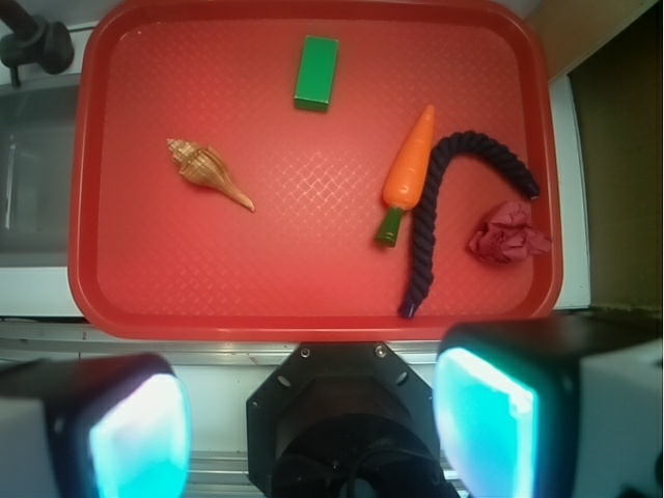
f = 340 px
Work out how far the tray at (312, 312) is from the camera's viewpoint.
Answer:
285 millimeters
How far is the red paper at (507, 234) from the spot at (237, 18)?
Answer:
301 millimeters
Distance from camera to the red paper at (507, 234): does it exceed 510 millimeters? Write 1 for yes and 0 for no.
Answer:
0
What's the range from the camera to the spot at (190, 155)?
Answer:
263 millimeters
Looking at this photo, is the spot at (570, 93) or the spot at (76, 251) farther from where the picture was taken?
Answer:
the spot at (570, 93)
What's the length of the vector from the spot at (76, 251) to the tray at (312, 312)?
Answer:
201 millimeters
